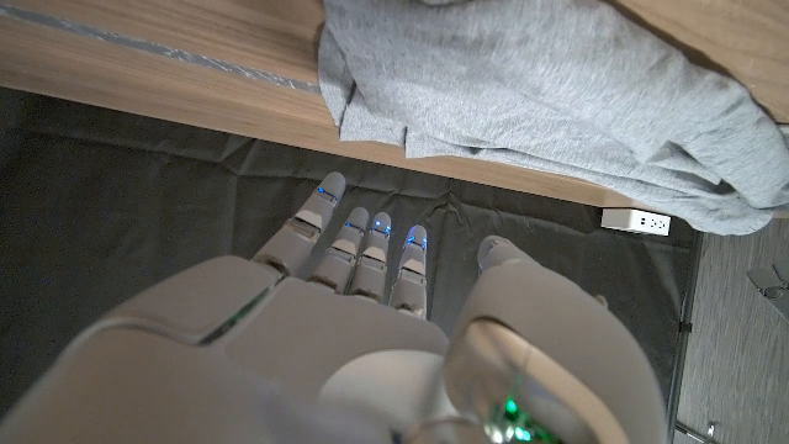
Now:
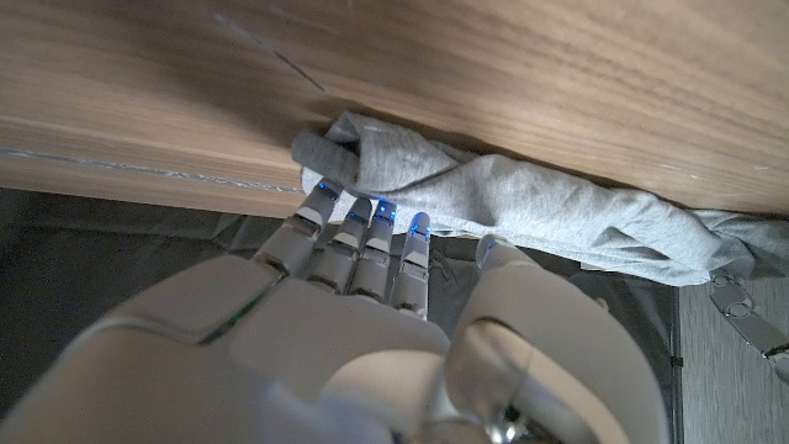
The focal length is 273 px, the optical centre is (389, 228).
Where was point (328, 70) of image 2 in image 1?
out of view
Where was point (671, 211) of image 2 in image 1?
[760, 117]
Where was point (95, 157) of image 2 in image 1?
[81, 15]
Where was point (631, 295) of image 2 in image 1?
[649, 257]
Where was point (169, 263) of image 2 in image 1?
[176, 183]
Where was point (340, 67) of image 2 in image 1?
out of view
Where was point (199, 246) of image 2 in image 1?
[206, 167]
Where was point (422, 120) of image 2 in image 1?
out of view
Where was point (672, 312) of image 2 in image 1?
[689, 276]
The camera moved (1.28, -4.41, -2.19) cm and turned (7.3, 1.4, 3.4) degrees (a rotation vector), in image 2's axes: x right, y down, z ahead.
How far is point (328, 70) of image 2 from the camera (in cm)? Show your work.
Same point in image 1: out of view, so can't triangulate
Depth ~ 9.2 cm
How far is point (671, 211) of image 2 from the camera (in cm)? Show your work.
Same point in image 1: (760, 117)
Lens distortion: small, but non-square pixels can throw off triangulation
Depth ~ 20.3 cm
